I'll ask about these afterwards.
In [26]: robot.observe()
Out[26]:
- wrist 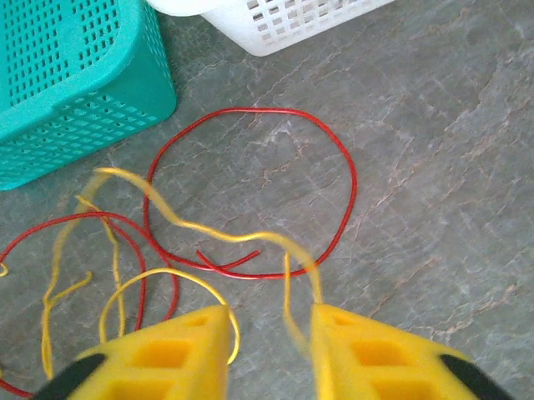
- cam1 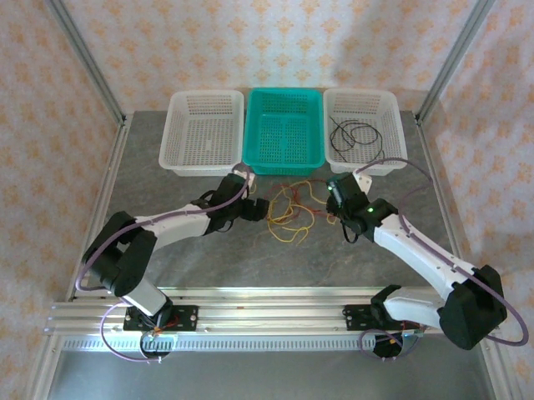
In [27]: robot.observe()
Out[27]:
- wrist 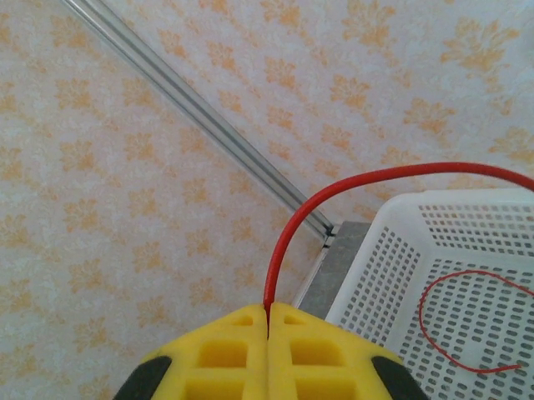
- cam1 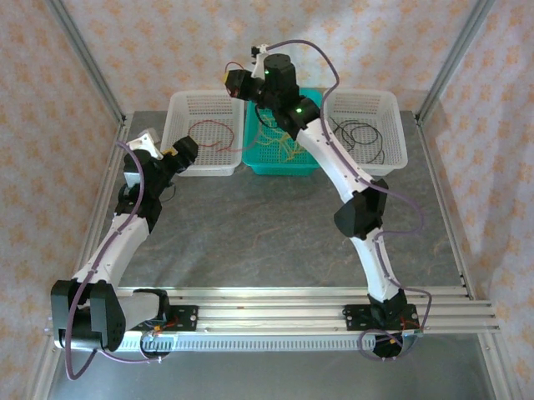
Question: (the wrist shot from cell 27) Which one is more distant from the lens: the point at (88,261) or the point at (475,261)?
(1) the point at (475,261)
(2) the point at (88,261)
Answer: 2

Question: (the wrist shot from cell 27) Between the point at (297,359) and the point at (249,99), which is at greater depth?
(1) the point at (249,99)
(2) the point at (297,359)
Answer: 1

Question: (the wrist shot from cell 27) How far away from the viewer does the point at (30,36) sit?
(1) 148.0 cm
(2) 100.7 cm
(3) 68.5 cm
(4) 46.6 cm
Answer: 4

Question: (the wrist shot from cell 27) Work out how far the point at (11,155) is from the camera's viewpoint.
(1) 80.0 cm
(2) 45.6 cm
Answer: 2

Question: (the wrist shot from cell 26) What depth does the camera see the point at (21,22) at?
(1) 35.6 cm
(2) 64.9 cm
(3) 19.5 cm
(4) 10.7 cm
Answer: 1

